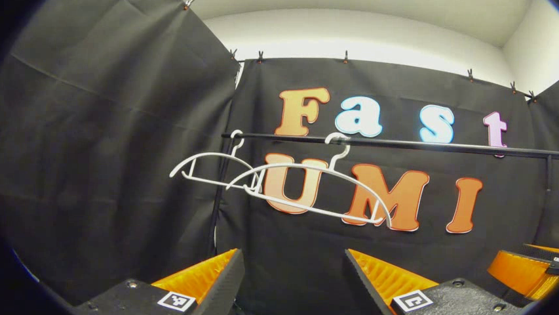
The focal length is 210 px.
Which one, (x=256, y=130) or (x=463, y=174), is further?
(x=256, y=130)

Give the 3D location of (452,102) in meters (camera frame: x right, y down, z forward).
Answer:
(0.838, -0.303, 0.728)

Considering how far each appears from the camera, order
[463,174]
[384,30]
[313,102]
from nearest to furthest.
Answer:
[463,174] → [313,102] → [384,30]

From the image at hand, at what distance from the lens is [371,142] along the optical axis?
15.54 inches

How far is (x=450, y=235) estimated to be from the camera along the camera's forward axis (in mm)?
624

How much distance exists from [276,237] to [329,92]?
34.60 inches

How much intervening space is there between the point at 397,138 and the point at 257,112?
770 millimetres

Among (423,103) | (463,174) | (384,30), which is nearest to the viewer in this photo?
(463,174)

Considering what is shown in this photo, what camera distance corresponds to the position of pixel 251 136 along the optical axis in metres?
0.62

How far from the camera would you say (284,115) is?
42.75 inches

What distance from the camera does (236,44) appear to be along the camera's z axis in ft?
7.17

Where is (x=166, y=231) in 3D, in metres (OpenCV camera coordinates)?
(-0.534, 0.393, 0.817)

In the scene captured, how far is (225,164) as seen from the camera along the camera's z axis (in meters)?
1.14

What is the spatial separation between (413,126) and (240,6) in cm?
274.8

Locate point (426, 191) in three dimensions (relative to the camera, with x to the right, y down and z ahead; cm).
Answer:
(61.8, 17.1, 72.2)

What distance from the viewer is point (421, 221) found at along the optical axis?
705mm

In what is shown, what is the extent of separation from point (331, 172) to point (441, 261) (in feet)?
2.61

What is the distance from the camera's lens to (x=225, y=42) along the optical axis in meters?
2.26

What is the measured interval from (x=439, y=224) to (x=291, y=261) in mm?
713

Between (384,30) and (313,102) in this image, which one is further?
(384,30)

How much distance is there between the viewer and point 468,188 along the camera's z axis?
619 millimetres

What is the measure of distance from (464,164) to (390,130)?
401 mm

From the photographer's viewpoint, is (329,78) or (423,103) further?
(329,78)
